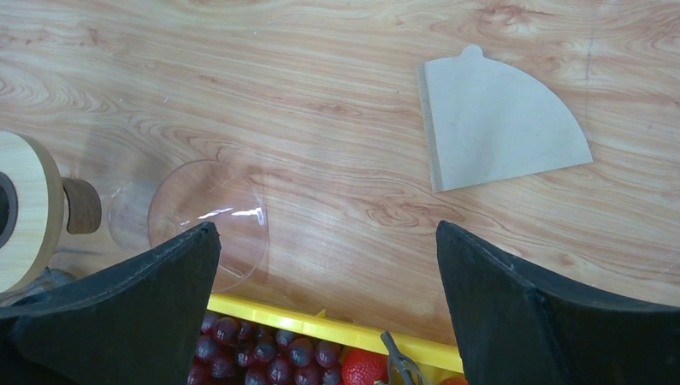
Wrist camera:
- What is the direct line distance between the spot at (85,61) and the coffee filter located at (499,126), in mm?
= 477
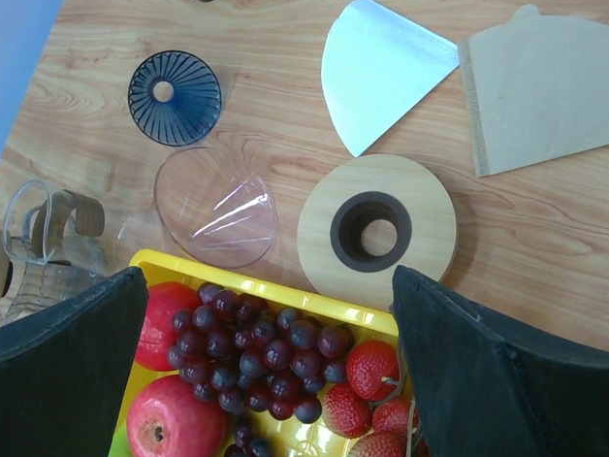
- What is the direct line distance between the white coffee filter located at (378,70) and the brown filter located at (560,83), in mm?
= 128
